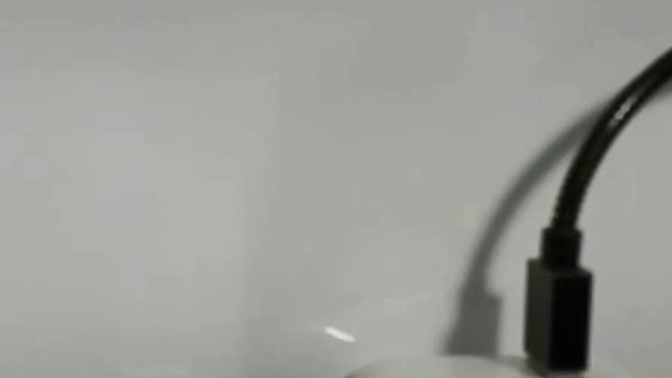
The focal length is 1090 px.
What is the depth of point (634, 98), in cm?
17.2
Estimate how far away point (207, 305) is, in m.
0.16
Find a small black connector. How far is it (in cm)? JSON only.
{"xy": [558, 314], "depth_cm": 15.7}
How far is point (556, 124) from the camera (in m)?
0.18
